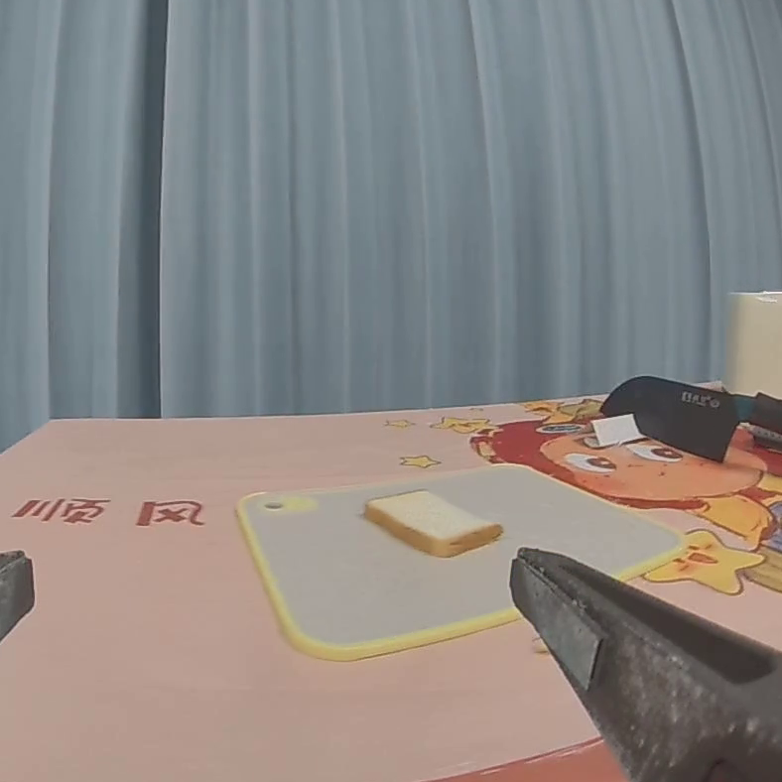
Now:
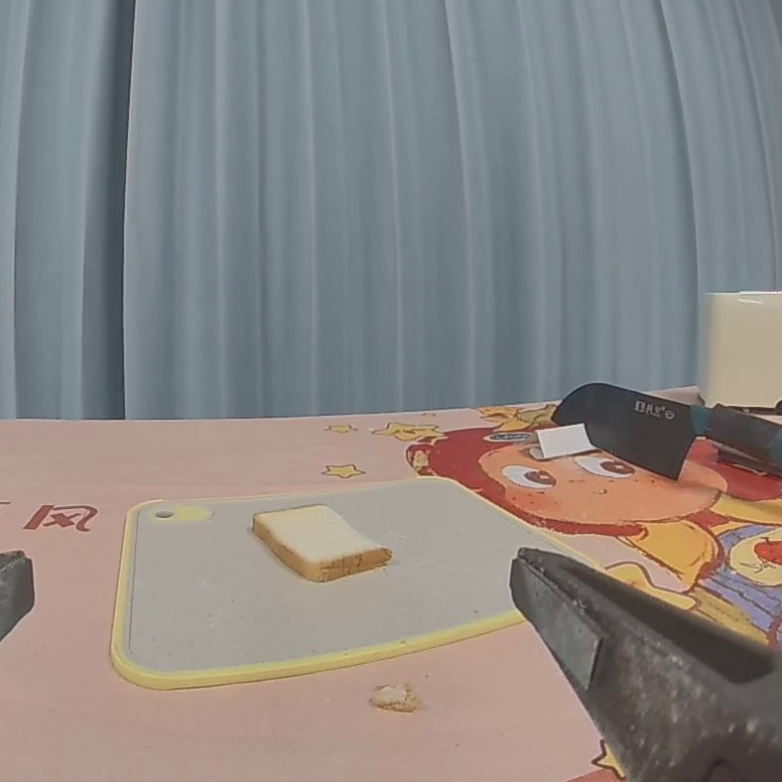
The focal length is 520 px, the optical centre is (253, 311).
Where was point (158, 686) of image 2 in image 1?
[345, 658]
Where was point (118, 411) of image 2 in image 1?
[154, 410]
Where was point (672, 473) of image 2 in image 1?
[717, 457]
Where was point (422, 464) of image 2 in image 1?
[490, 454]
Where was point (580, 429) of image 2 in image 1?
[629, 419]
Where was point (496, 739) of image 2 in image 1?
hidden
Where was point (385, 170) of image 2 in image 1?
[414, 173]
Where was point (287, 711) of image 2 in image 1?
[467, 665]
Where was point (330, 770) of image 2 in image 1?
[526, 706]
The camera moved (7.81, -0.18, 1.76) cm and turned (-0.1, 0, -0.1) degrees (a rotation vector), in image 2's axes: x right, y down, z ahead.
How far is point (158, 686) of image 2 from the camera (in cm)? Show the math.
Same point in image 1: (345, 658)
Lens distortion: too large to triangulate
Depth ≈ 18.0 cm
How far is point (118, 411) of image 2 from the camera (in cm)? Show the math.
Same point in image 1: (154, 410)
Lens distortion: small
With the camera's turn undone = (154, 410) rotated by (0.1, 0, 0.1) degrees = (154, 409)
Disparity in x = 154 − 118 = 36 px
Pixels from centre = 154 − 253 = -99 px
Depth = (focal length × move right − pixels from centre × move ahead) ÷ disparity = (520 × 7.81 − (-99) × 1.76) ÷ 36 = (4061.2 − (-174.24)) ÷ 36 = 4235.44 ÷ 36 = 117.7 cm
